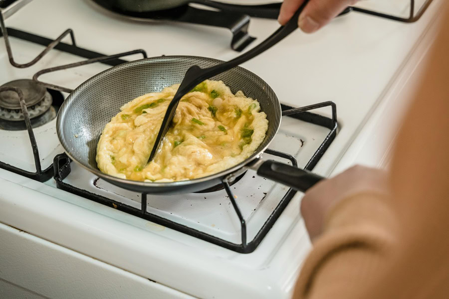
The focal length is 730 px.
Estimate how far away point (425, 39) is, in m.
1.054
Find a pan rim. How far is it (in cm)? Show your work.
Position in the image: (158, 185)
Edge pixels: (56, 123), (270, 143)
Span in pixels = √((270 - 56)² + (143 - 123)²) = 215 px
True span ≈ 22.2 cm
Depth = focal length × true span / span in pixels = 730 × 22.2 / 215 = 75.4 cm
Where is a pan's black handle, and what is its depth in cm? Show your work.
Position in the image: (288, 175)
Edge pixels: (258, 167), (318, 182)
Span in pixels = √((318 - 258)² + (182 - 167)²) = 62 px
True span ≈ 6.1 cm
Depth = focal length × true span / span in pixels = 730 × 6.1 / 62 = 71.8 cm
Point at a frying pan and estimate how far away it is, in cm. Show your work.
Position in the image: (156, 77)
Edge pixels: (64, 103), (320, 177)
Span in pixels = √((320 - 64)² + (177 - 103)²) = 266 px
True span ≈ 32.7 cm
Depth = focal length × true span / span in pixels = 730 × 32.7 / 266 = 89.7 cm
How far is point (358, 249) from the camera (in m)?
0.521
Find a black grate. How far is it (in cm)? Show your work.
Position in the image: (269, 223)
Edge pixels: (59, 187), (333, 139)
Span in pixels = √((333 - 59)² + (187 - 139)²) = 278 px
True span ≈ 31.0 cm
Depth = focal length × true span / span in pixels = 730 × 31.0 / 278 = 81.4 cm
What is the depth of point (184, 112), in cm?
89.1
